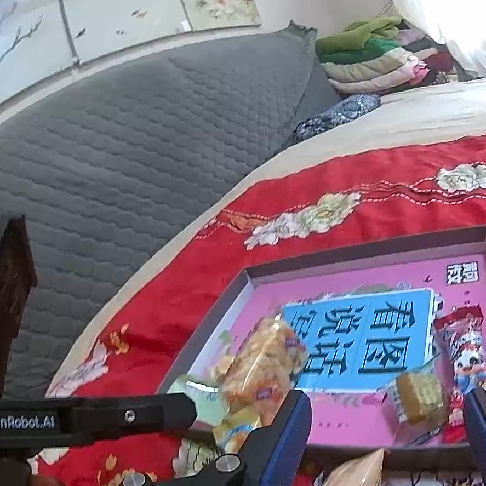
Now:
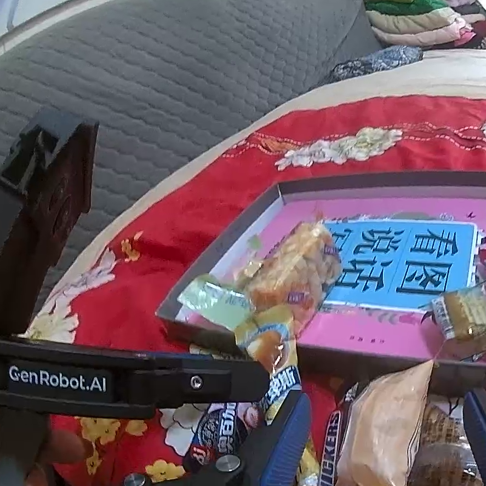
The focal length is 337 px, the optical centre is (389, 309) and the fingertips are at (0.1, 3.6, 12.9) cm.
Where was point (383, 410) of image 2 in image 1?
out of view
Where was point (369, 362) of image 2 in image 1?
[329, 453]
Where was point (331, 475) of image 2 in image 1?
out of view
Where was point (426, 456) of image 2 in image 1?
out of view
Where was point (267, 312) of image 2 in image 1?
[237, 414]
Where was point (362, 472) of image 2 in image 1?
out of view
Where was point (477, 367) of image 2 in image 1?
[429, 449]
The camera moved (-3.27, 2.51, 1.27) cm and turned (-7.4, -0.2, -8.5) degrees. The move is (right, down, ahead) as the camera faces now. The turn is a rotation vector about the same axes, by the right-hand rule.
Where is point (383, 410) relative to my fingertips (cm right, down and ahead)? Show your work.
In image 1: out of view, so can't triangulate
Depth ≈ 13.7 cm
Right of the camera = (x - centre x) * depth / focal length = (383 - 389) * 13.7 / 337 = -0.2 cm
Down from the camera = (y - centre y) * depth / focal length = (410 - 309) * 13.7 / 337 = 4.1 cm
From the fingertips = (right, down, depth) - fingertips = (-0.2, 4.1, 13.7) - (0.1, 3.6, 12.9) = (-0.3, 0.5, 0.8) cm
Between the fingers? maybe
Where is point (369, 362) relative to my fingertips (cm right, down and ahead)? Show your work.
In image 1: (329, 453)
Lens distortion: too large to triangulate
Depth ≈ 17.9 cm
Right of the camera = (x - centre x) * depth / focal length = (369 - 389) * 17.9 / 337 = -1.1 cm
Down from the camera = (y - centre y) * depth / focal length = (362 - 309) * 17.9 / 337 = 2.8 cm
From the fingertips = (right, down, depth) - fingertips = (-1.1, 2.8, 17.9) - (0.1, 3.6, 12.9) = (-1.2, -0.8, 5.0) cm
Between the fingers? no
